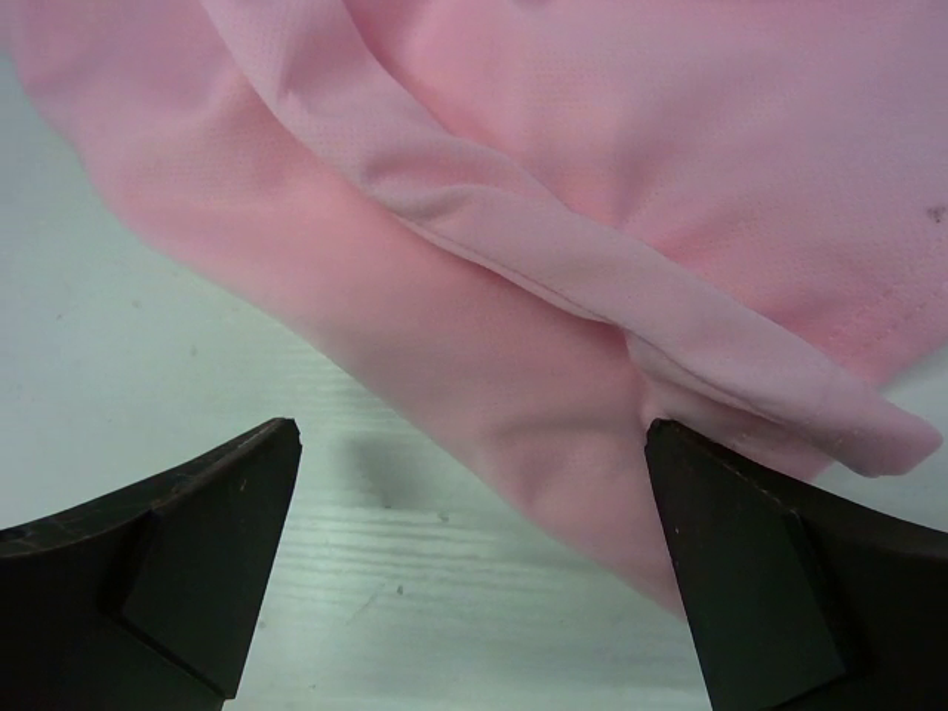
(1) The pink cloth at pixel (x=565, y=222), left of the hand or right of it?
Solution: Right
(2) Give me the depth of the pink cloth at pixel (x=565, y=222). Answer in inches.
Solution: 5.9 inches
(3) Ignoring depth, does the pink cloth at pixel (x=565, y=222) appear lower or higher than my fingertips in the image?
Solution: Higher
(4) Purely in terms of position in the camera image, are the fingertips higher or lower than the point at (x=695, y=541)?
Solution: Higher
